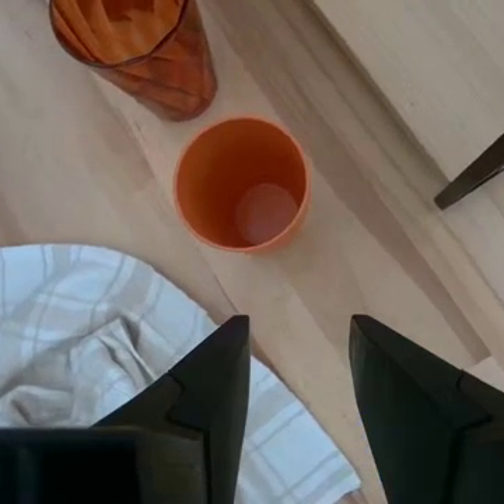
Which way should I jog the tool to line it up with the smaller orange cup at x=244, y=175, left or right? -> Confirmed: left.
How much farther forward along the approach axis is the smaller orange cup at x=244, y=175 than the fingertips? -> Close to 0.236 metres.
